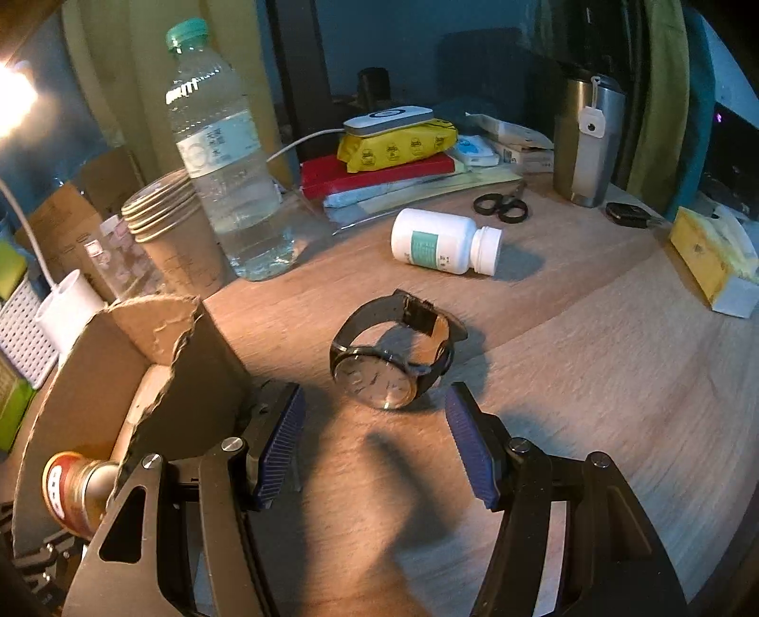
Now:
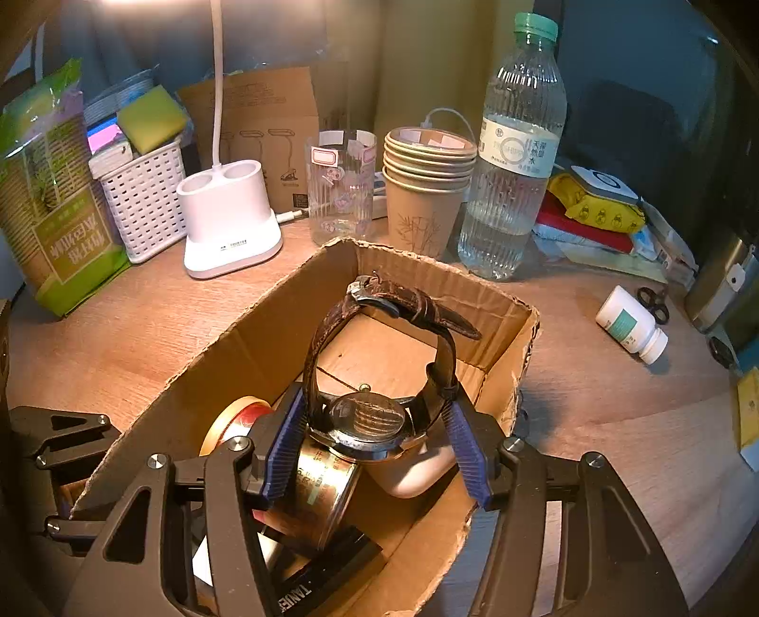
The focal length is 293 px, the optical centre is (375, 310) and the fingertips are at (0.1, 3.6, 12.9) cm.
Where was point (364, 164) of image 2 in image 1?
[120, 237]
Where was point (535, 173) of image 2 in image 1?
[227, 161]
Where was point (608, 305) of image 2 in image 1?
[394, 235]
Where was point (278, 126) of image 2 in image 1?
[79, 234]
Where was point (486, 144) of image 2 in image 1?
[186, 164]
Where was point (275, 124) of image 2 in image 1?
[76, 233]
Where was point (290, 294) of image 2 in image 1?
[76, 370]
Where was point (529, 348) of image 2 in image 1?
[181, 342]
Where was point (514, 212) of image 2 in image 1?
[239, 206]
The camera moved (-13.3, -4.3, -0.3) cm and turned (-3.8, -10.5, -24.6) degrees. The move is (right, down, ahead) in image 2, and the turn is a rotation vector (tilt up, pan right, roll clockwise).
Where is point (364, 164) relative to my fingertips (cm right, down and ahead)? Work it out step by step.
Match in image 1: (120, 237)
Lens distortion: too large to triangulate
Estimated depth ≈ 21.2 cm
Right of the camera ≈ -0.9 cm
Down from the camera ≈ -11.6 cm
From the fingertips = (right, down, depth) − fingertips = (-0.9, -11.6, 21.2) − (0.1, 3.6, 12.9) = (-1.0, -15.2, 8.3) cm
Between the fingers? no
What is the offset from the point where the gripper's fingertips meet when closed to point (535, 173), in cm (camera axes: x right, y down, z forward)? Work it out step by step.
Match in image 1: (227, 161)
Lens distortion: too large to triangulate
Estimated depth ≈ 17.3 cm
Right of the camera ≈ 11.6 cm
Down from the camera ≈ -9.9 cm
From the fingertips = (right, down, depth) − fingertips = (11.6, -9.9, 17.3) − (0.1, 3.6, 12.9) = (11.5, -13.5, 4.4) cm
Between the fingers? no
